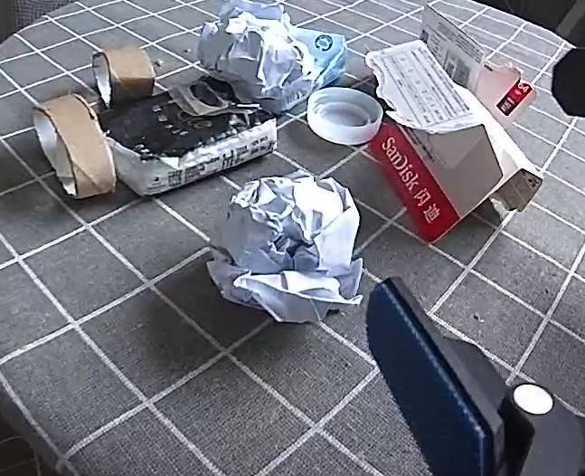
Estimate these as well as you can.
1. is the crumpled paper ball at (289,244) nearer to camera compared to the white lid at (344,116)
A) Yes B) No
A) Yes
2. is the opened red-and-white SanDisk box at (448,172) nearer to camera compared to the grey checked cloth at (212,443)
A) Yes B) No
B) No
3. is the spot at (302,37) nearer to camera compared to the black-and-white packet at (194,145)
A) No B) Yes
A) No
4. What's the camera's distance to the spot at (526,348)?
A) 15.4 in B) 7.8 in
B) 7.8 in
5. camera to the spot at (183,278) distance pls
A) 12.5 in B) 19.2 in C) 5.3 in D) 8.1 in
D) 8.1 in
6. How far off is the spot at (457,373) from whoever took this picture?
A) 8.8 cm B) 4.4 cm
A) 8.8 cm
